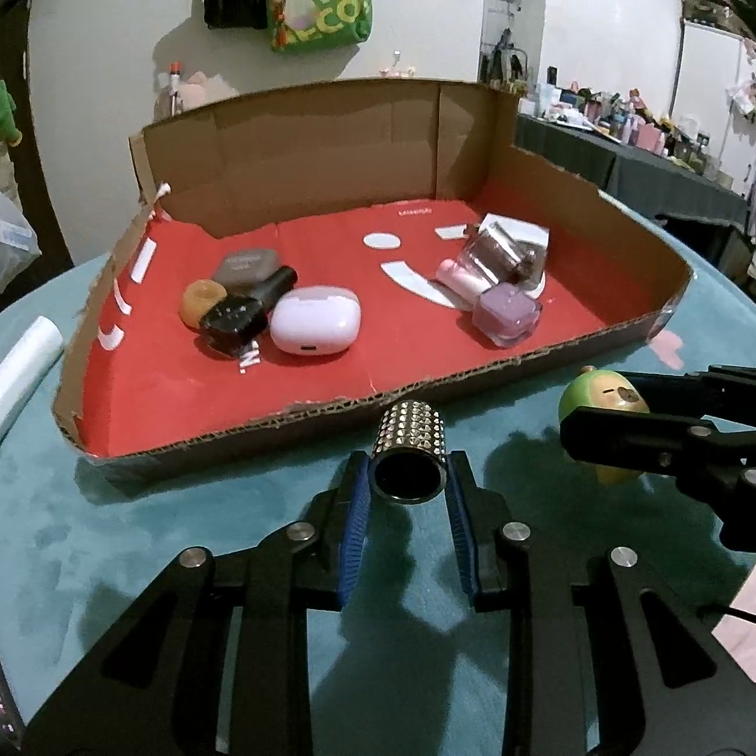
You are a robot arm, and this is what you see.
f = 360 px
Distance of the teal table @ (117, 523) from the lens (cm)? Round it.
About 12 cm.
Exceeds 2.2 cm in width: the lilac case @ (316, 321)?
yes
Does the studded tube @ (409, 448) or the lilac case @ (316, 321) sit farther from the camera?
The lilac case is the farther one.
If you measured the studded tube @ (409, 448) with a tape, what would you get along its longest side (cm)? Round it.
close to 4 cm
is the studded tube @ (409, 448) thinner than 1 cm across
no
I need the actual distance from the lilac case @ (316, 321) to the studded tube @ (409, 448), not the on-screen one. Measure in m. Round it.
Roughly 0.10 m.
